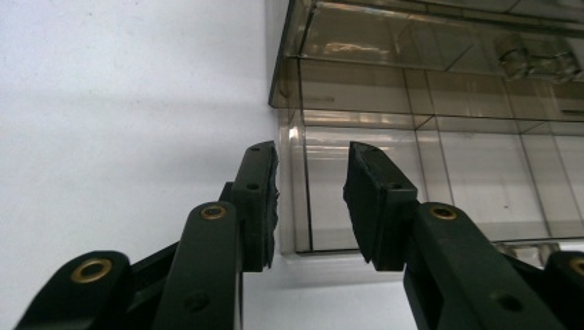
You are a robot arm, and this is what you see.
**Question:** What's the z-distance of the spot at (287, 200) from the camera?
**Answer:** 5.6 in

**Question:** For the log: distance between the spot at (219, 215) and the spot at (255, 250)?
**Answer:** 0.6 in

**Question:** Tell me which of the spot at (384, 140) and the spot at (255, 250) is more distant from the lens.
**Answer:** the spot at (384, 140)

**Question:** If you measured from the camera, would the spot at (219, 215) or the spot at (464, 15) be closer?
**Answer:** the spot at (219, 215)

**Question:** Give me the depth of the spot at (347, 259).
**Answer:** 5.4 in

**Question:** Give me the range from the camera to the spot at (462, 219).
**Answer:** 2.7 in

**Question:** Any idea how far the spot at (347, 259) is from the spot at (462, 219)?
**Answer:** 3.0 in

